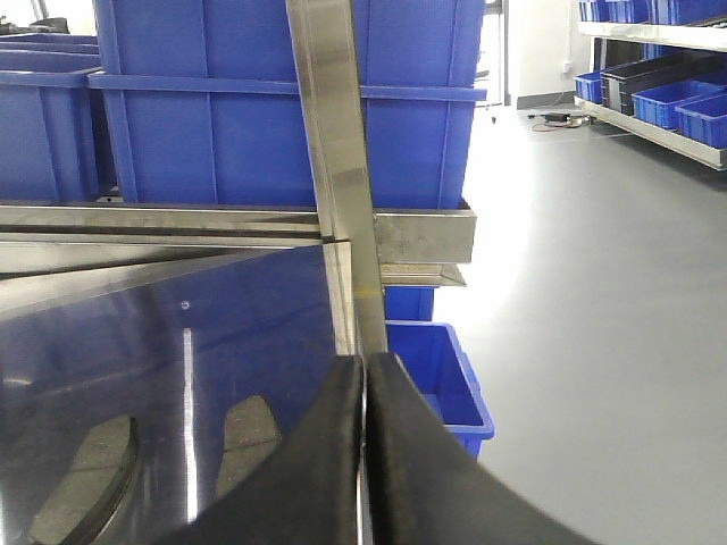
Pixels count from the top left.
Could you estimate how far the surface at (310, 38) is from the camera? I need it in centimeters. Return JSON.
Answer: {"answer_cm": 57.8}
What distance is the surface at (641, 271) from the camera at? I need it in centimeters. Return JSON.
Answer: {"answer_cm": 272.6}
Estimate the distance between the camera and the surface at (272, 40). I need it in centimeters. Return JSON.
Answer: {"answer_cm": 66.4}
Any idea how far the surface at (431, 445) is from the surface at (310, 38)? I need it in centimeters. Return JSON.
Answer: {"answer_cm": 56.0}
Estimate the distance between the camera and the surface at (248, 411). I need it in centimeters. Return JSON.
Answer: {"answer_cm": 36.7}
